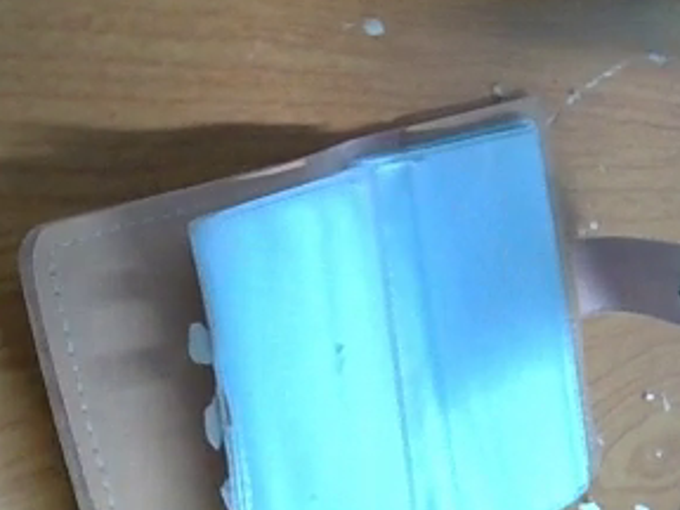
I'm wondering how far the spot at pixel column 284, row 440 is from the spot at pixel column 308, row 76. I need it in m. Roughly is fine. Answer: 0.07 meters
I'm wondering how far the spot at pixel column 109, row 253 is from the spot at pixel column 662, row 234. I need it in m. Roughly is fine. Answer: 0.21 meters
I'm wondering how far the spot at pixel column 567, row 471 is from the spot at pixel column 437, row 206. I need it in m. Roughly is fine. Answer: 0.08 meters
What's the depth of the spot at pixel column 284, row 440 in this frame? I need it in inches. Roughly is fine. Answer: 6 inches
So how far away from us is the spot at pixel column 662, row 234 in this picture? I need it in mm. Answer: 304 millimeters
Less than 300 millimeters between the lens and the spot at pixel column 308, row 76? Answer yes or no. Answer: yes
